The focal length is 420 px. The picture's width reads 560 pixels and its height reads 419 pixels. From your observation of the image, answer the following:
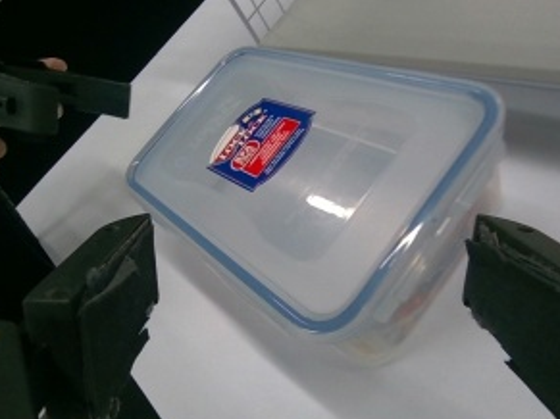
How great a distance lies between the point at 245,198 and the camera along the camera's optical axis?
0.647ft

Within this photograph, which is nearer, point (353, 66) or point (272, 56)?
point (353, 66)

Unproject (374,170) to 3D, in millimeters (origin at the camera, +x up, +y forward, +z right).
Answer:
(16, 171, 38)

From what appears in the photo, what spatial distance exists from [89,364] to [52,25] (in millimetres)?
866

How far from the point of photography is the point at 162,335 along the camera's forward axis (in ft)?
0.884

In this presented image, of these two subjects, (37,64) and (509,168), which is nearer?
(509,168)

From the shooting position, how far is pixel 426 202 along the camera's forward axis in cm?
15.4

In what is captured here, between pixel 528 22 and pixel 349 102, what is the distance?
0.134 meters

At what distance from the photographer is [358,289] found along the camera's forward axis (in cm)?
14.8

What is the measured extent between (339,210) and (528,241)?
9.1cm

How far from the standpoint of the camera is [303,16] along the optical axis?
0.373 metres

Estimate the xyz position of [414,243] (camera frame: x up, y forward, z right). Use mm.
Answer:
(-12, 149, 48)

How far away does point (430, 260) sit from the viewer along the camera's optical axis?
0.158 meters

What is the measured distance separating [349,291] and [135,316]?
8.9 centimetres

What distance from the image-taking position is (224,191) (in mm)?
208

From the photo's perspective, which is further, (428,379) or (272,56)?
(272,56)

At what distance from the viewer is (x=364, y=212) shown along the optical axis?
6.39 inches

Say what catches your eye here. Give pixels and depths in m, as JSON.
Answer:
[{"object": "container", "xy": [320, 181], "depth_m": 0.180}]
